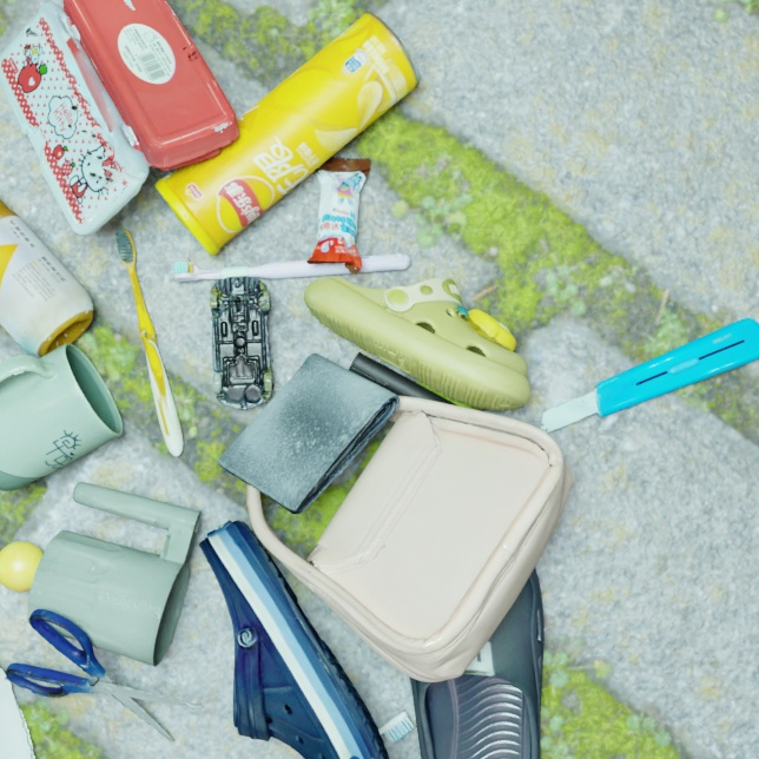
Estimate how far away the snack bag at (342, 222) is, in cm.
85.3
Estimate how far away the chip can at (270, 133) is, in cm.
84.0
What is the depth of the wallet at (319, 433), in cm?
82.2
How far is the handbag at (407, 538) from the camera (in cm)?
80.4
